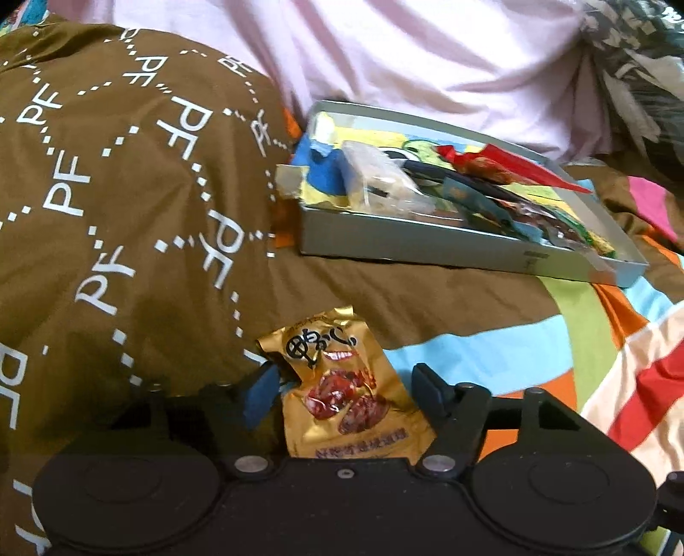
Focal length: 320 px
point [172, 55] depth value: 14.4 centimetres
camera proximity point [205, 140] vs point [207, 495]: point [207, 495]
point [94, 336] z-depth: 8.3 centimetres
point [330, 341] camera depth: 15.8 centimetres
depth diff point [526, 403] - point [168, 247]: -3.2 centimetres
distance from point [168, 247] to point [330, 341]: 8.8 centimetres
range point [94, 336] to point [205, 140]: 11.3 centimetres
